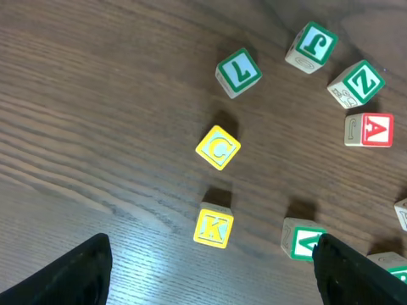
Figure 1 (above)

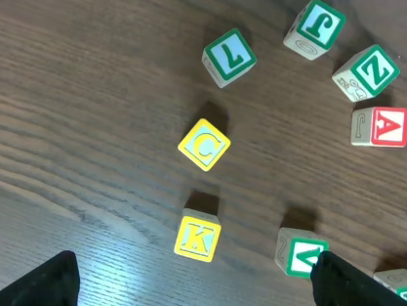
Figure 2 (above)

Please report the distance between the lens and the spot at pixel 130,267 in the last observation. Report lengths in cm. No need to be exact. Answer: around 27 cm
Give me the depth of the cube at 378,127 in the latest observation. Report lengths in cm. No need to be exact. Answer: around 25 cm
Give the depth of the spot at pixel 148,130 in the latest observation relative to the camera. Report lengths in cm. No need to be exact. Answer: around 27 cm
